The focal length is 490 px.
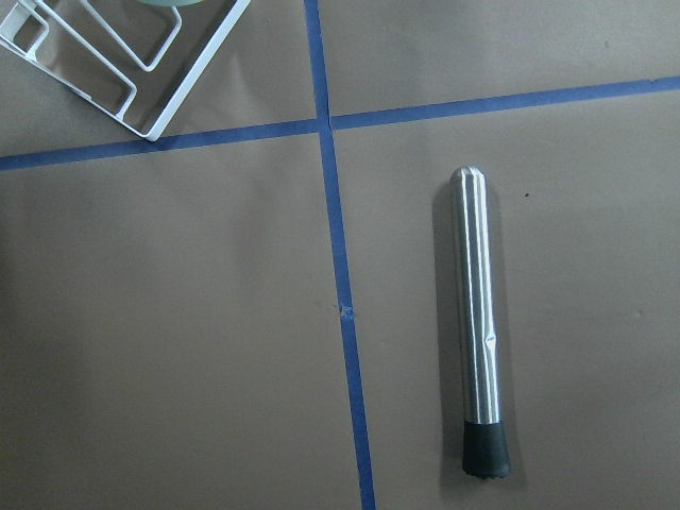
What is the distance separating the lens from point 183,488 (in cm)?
35.2

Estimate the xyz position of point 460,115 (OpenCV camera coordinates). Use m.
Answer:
(0.085, -0.101, 0.350)

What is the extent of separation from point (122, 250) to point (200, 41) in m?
0.158

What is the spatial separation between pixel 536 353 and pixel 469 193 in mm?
123

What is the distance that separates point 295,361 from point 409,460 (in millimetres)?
107

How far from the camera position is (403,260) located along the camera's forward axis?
1.151 feet

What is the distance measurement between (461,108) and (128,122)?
237 millimetres

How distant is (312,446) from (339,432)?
2.1cm

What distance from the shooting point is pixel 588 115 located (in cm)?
34.9

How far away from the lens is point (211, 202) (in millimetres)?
353

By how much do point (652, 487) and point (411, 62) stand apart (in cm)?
34.7

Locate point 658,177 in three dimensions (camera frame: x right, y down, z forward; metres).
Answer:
(0.224, -0.056, 0.348)

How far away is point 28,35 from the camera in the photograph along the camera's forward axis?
0.352m

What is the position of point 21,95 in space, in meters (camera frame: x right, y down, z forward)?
(-0.230, -0.117, 0.355)

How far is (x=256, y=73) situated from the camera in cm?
35.2

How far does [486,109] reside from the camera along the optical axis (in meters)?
0.350

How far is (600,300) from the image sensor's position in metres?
0.349

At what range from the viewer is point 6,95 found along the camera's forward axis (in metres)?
0.355
